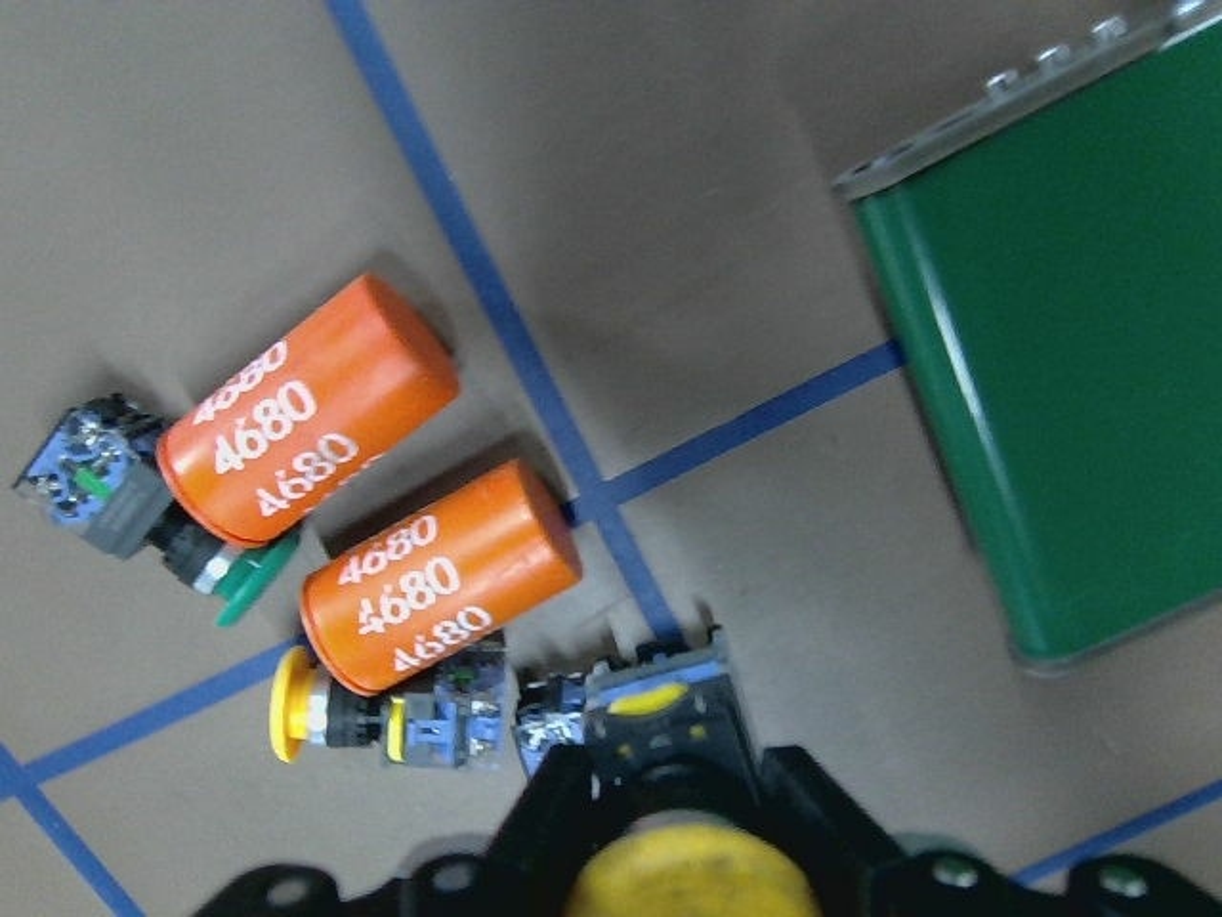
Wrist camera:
The orange cylinder seen at <363, 371> — how wide is it in reality? Tell me briefly.
Answer:
roughly 0.042 m
Estimate the physical length of the orange cylinder seen at <363, 371> from the picture. Tell me briefly.
Answer:
0.088 m end to end.
Compute the depth of the orange cylinder seen at <363, 371> in camera coordinates. Tell me briefly.
Answer:
0.248 m, roughly.
